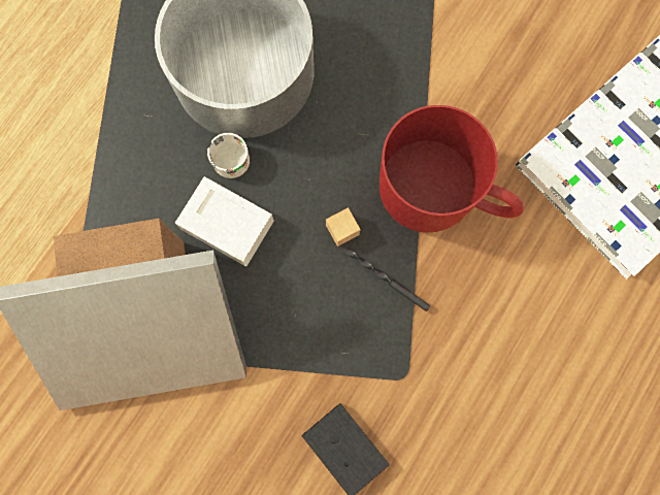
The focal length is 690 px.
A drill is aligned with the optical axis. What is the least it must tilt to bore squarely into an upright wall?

79 degrees

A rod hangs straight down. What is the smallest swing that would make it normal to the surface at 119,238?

0 degrees

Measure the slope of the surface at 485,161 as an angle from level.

88 degrees

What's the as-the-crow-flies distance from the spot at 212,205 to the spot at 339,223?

112 millimetres

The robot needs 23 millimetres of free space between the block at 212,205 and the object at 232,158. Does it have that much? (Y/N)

N

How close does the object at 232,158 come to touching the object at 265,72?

4 millimetres

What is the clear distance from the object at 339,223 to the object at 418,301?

5 millimetres

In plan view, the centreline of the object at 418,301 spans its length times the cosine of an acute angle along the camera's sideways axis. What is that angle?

36 degrees

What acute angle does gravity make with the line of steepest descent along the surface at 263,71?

90 degrees

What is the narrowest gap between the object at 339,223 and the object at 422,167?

32 millimetres

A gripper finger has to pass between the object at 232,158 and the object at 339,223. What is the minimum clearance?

89 millimetres

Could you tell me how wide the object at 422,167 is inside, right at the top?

89 millimetres

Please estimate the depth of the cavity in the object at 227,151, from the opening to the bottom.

22 millimetres

